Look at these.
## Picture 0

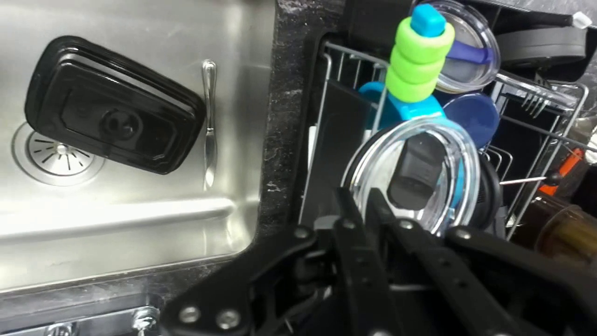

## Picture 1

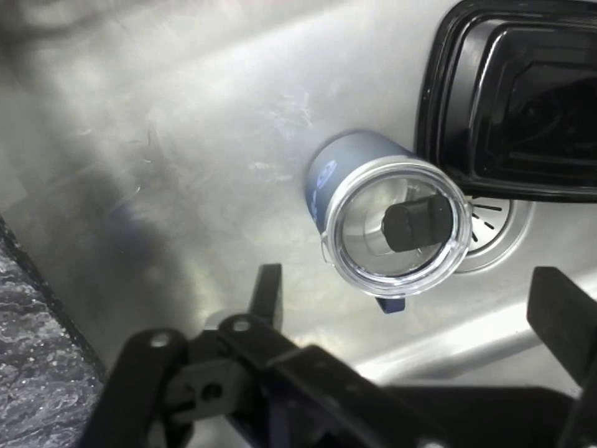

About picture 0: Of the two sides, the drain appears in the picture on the left.
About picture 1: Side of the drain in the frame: right.
